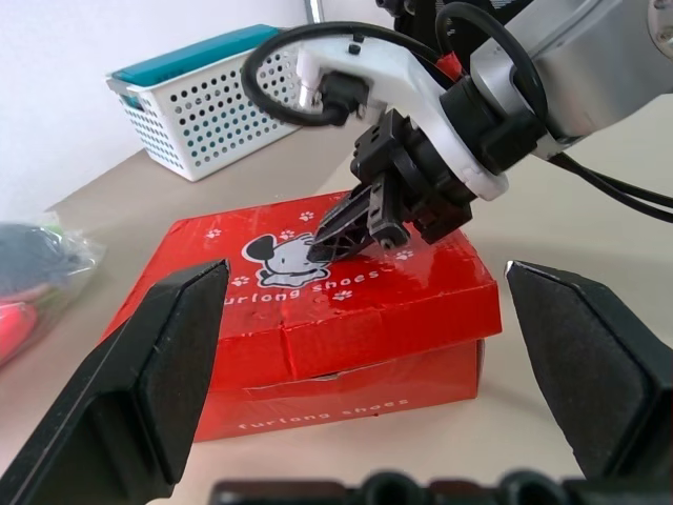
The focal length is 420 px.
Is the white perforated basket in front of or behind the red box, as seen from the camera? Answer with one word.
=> Behind
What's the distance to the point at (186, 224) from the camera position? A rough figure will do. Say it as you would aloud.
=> twenty-nine centimetres
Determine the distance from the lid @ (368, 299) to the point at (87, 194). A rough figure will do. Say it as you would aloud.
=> fifty-three centimetres
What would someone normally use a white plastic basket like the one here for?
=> It is normally used for storing and organizing small household items.
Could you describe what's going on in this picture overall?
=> A robot arm with a black gripper is reaching down to a red cardboard box printed with a cartoon dog, which sits on a pale tabletop. Behind it are a white basket with holes and something teal on top, and a clear plastic bag is at the left. Two dark gripper jaws frame the view in the foreground.
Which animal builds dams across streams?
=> The beaver
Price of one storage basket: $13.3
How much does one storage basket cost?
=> One storage basket costs $13.3.
